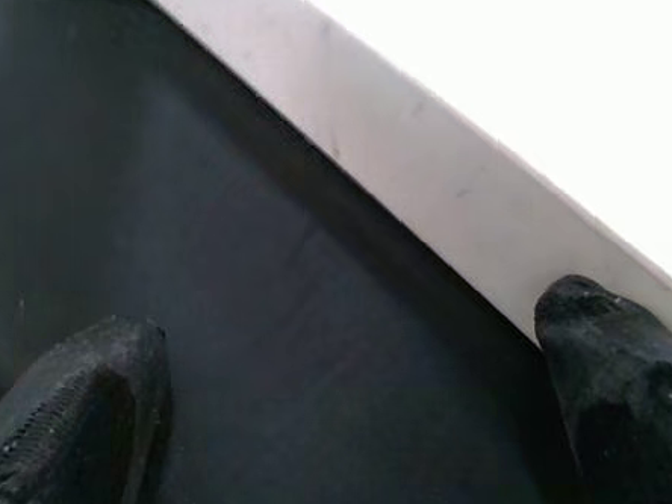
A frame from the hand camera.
> How far is the point at x=370, y=149 from me, looking through this camera?
12.4 centimeters
> Which is more close to camera, the point at x=282, y=43 or the point at x=152, y=362?
the point at x=152, y=362
> how much farther is the point at x=415, y=74 compared to the point at x=67, y=450
3.1 centimeters
> Please tell me the depth of the point at x=223, y=96 as seen from the camera.
15.3 centimeters
> Find out if the point at x=563, y=197 is farther than 16 centimeters from the camera
(Y/N)
N
